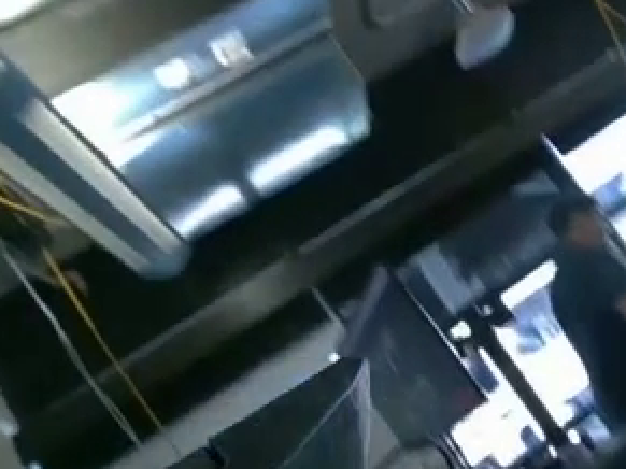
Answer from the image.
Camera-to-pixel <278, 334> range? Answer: About 11.5 feet.
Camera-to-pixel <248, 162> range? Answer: About 10.0 feet.
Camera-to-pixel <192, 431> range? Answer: About 11.3 feet.
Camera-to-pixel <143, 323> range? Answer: About 11.6 feet.
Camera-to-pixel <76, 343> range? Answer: About 11.6 feet.
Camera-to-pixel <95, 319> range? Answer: About 11.7 feet.
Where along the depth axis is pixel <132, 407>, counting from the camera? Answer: About 11.4 feet.
